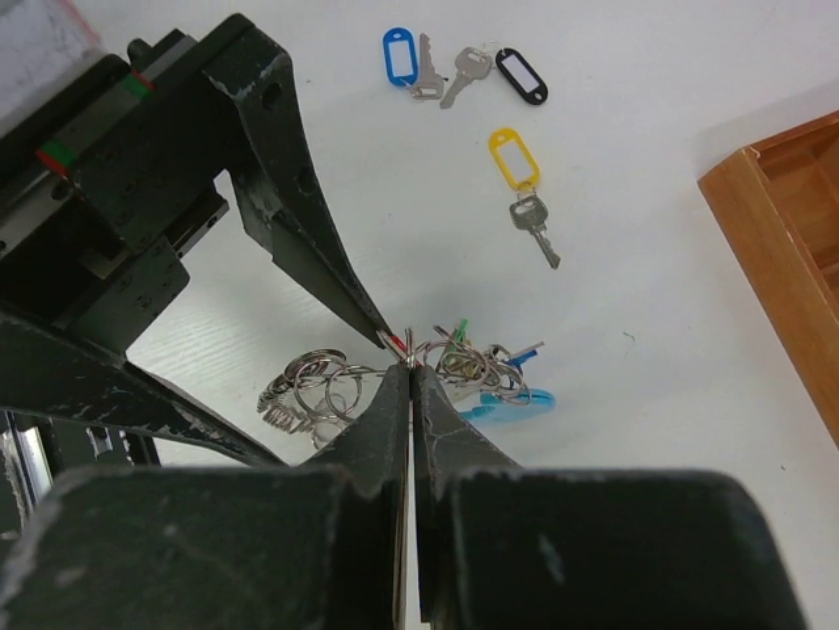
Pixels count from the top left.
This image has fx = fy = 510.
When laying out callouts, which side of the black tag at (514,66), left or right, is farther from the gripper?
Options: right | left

right

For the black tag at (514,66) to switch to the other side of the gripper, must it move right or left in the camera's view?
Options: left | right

left

